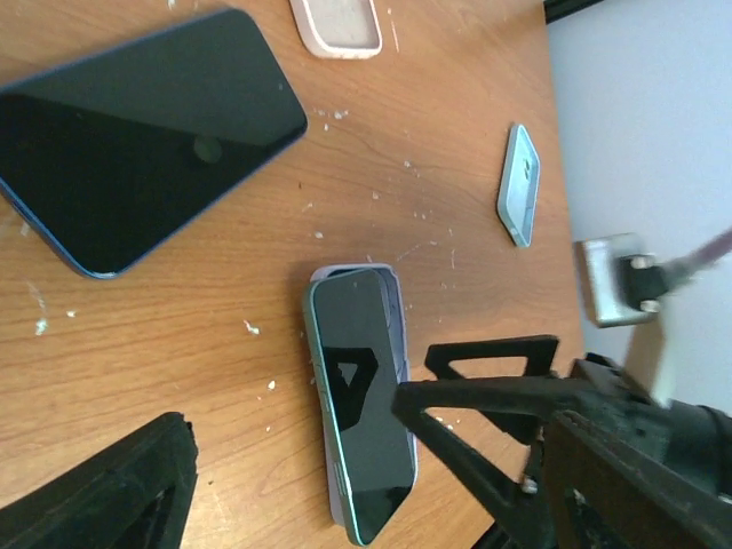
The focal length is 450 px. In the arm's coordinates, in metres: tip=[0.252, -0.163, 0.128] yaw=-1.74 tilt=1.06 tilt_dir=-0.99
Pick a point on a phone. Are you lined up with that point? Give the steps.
Phone: pixel (126, 140)
Where the gripper would land if lowered straight down: (115, 408)
Gap right in the picture: about -0.011 m (measured parallel to the ground, though from here the point appears right of the landing spot)
Gap up in the picture: about 0.103 m
Picture right, in the arm's axes = (cos(yaw), sin(yaw)) = (cos(-1.74), sin(-1.74)) = (-0.168, -0.986)
Picture up, in the arm's axes = (-sin(yaw), cos(yaw)) = (0.986, -0.168)
Move = gap right * picture right + gap up * picture up = -0.011 * (-0.168, -0.986) + 0.103 * (0.986, -0.168) = (0.103, -0.006) m
Target = tip + move = (0.252, -0.163) + (0.103, -0.006) = (0.355, -0.169) m
Length of the move = sqrt(0.103^2 + (-0.006)^2) = 0.103 m
Lined up (within 0.02 m)? 0.103 >= 0.02, so no
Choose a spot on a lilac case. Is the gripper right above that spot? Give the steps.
Lilac case: pixel (392, 300)
Where the gripper would land if lowered straight down: (115, 408)
Gap right in the picture: about 0.161 m
Gap up in the picture: about 0.059 m
Picture right, in the arm's axes = (cos(yaw), sin(yaw)) = (cos(-1.74), sin(-1.74)) = (-0.168, -0.986)
Picture up, in the arm's axes = (-sin(yaw), cos(yaw)) = (0.986, -0.168)
Move = gap right * picture right + gap up * picture up = 0.161 * (-0.168, -0.986) + 0.059 * (0.986, -0.168) = (0.031, -0.169) m
Target = tip + move = (0.252, -0.163) + (0.031, -0.169) = (0.283, -0.332) m
Length of the move = sqrt(0.031^2 + (-0.169)^2) = 0.172 m
Lined up (within 0.02 m)? 0.172 >= 0.02, so no
